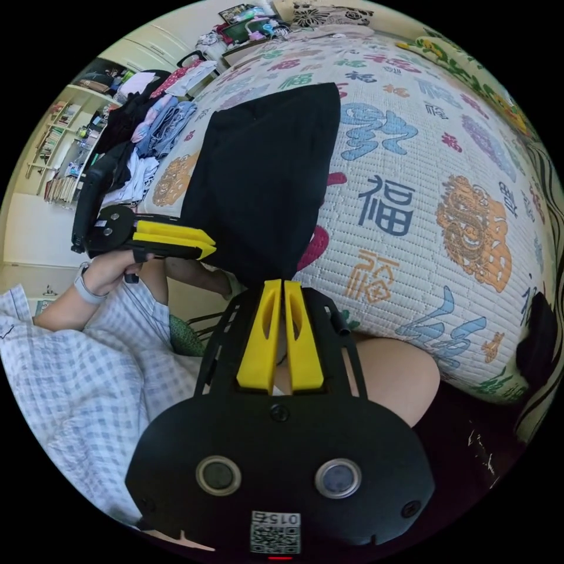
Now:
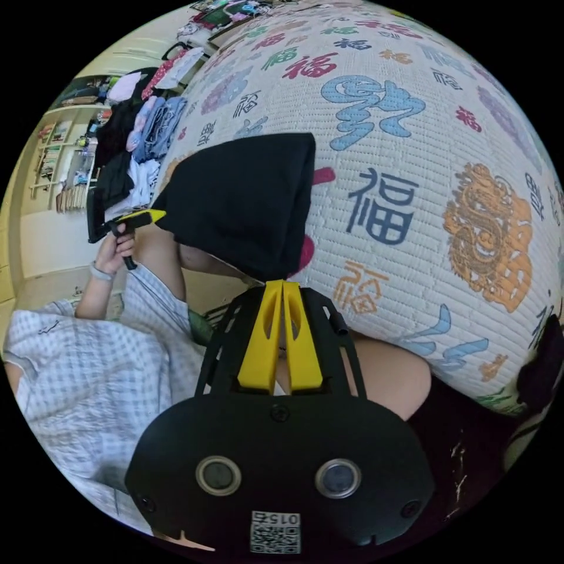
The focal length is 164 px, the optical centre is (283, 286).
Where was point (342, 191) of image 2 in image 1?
[353, 192]
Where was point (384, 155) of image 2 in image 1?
[387, 167]
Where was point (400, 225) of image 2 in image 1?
[403, 221]
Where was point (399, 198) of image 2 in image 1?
[401, 199]
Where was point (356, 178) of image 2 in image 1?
[364, 182]
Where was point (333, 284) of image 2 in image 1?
[347, 272]
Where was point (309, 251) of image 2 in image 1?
[323, 242]
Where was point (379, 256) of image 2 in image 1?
[389, 245]
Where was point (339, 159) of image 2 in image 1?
[349, 167]
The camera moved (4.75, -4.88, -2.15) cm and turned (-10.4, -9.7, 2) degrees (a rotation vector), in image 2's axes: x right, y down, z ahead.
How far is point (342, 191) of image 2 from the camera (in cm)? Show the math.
Same point in image 1: (353, 192)
Lens distortion: too large to triangulate
Estimated depth ~ 16.2 cm
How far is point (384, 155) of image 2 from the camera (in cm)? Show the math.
Same point in image 1: (387, 167)
Lens distortion: too large to triangulate
Estimated depth ~ 12.8 cm
